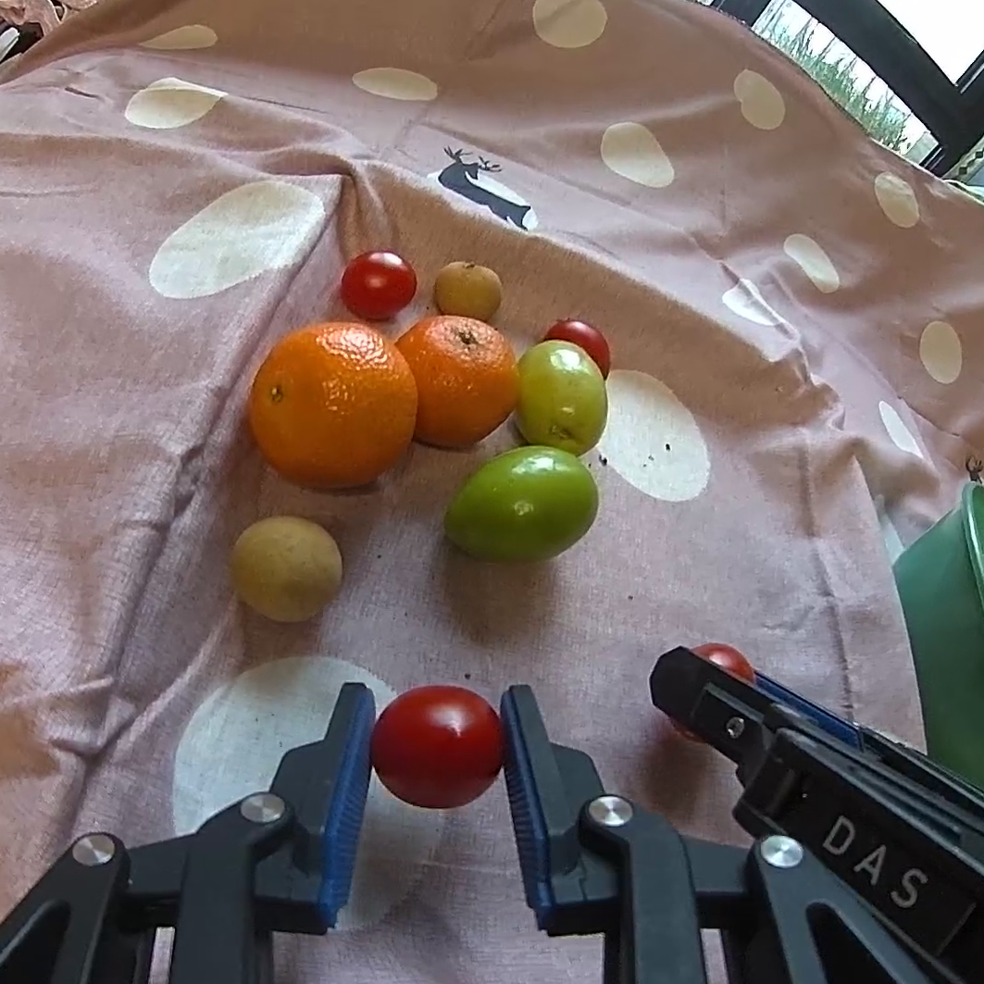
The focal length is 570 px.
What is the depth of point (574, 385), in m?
0.174
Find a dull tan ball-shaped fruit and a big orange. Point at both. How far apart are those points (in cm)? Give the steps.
Dull tan ball-shaped fruit: at (285, 562), depth ~ 12.5 cm
Big orange: at (331, 404), depth ~ 13.0 cm
Difference in the image plane ~ 3.9 cm
Depth difference = 13.0 - 12.5 = 0.5 cm
Straight-line distance = sqrt(difference in the image plane**2 + depth difference**2) = sqrt(3.9**2 + 0.5**2) = 3.9 cm
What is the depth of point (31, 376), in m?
0.136
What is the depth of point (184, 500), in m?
0.120
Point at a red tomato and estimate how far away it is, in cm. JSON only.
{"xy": [440, 741], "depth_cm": 10.2}
